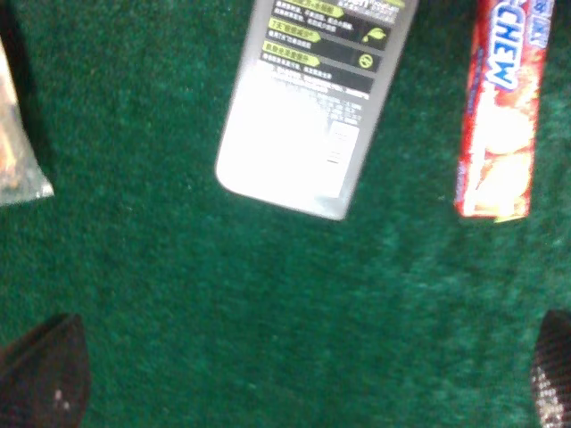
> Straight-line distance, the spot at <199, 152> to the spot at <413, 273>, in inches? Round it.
5 in
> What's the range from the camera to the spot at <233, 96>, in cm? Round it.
22 cm
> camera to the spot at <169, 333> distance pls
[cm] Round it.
30 cm
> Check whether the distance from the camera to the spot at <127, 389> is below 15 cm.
No
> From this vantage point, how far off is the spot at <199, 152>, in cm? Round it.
27 cm
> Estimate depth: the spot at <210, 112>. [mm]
259 mm
